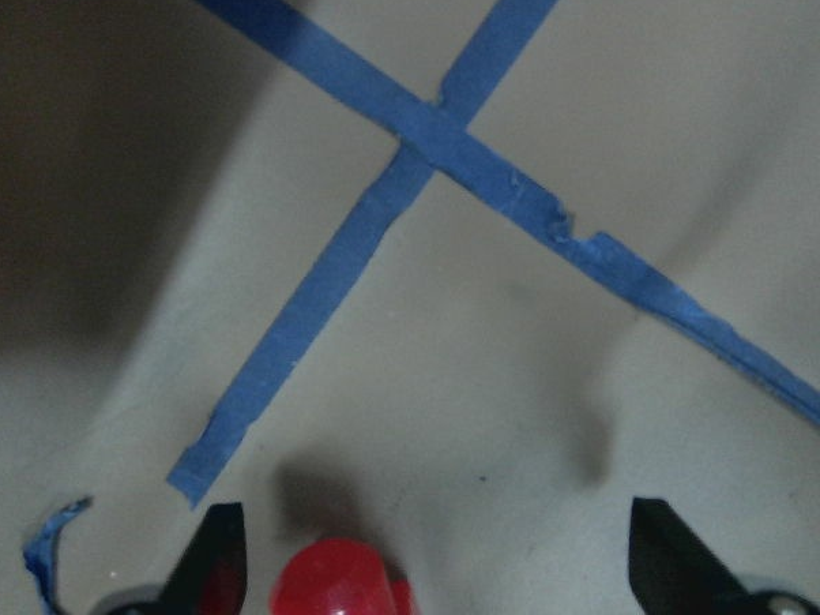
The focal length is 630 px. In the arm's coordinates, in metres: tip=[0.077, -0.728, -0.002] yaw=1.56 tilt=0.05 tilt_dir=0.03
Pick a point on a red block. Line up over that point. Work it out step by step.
Red block: at (345, 578)
Going straight down, the gripper lands at: (433, 516)
Error right in the picture ≈ -0.021 m
Error up in the picture ≈ -0.001 m
Picture right, in the arm's axes = (cos(yaw), sin(yaw)) = (cos(1.56), sin(1.56)) = (0.011, 1.000)
Picture up, in the arm's axes = (-sin(yaw), cos(yaw)) = (-1.000, 0.011)
Move = error right × picture right + error up × picture up = -0.021 × (0.011, 1.000) + (-0.001) × (-1.000, 0.011) = (0.001, -0.021) m
Target = tip + move = (0.077, -0.728) + (0.001, -0.021) = (0.078, -0.749) m
Distance to move = √(0.001² + (-0.021)²) = 0.021 m
Lined up before the move (within 0.02 m)? 0.021 ≥ 0.02, so no
